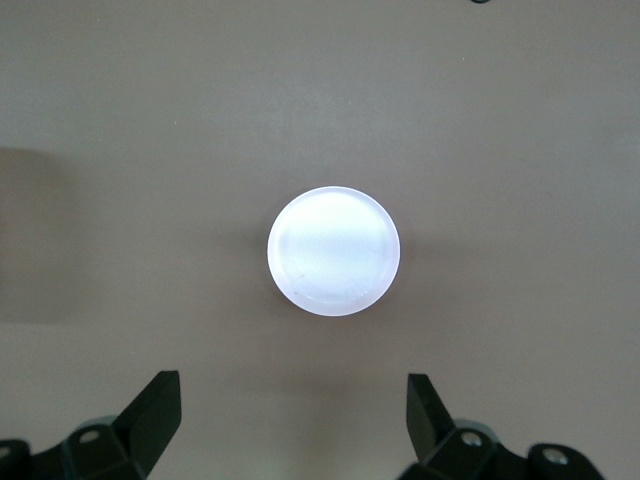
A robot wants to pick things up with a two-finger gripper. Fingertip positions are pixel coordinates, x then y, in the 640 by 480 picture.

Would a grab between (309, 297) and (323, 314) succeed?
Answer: No

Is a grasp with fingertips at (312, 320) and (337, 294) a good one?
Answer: No

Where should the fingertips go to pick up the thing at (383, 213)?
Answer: [[331, 327], [336, 285]]

